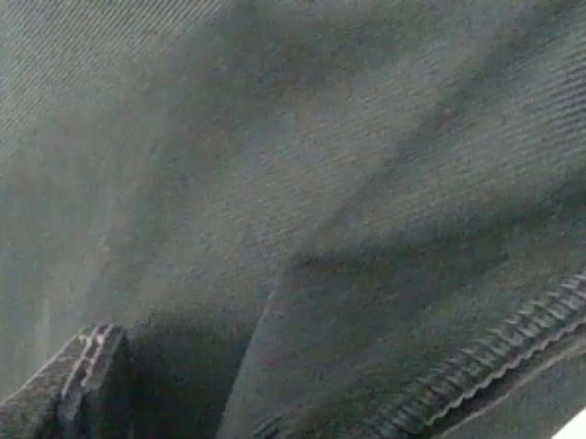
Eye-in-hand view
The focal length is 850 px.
### Could you estimate how far the point at 10,118 is from the camera? Report lengths in millimetres. No need to be exact. Number only.
198

### I'd like to know the distance between the point at 85,177 and the point at 496,95. Report lengths in millimetres. No need to be exact. Number only.
93

### Find the distance between the point at 492,124 and the camera. Report lengths in millimetres. No need to be exact. Number only.
152

### closer to camera: the point at 85,177 or the point at 496,95?
point at 496,95

### Give an estimate of the distance between the point at 438,28 and the point at 10,118. Report lengths in millimetres. No need to be exact. Number only.
103

### Compare the depth of the point at 220,238 and the point at 581,75; which is closer to the camera?
point at 581,75

### what is distance of the point at 438,28 to the camera
Report lengths in millimetres. No need to be exact. Number only.
155

